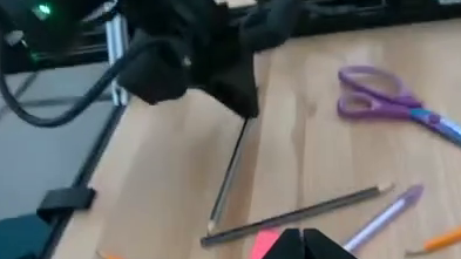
[request] From the camera's view, to sweep the purple pen at [408, 198] away from the gripper, do you sweep to the right?
[reply] yes
[request] If this photo were rotated 180 degrees, would the purple pen at [408, 198] end up right of centre?
[reply] no
